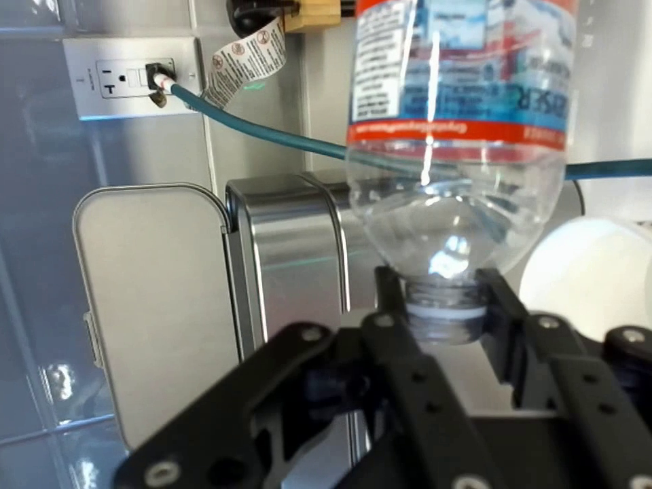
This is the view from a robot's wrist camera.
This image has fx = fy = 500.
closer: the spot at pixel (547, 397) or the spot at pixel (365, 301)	spot at pixel (547, 397)
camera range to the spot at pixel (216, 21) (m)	0.468
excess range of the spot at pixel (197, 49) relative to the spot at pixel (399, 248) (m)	0.317
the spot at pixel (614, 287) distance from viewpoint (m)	0.162
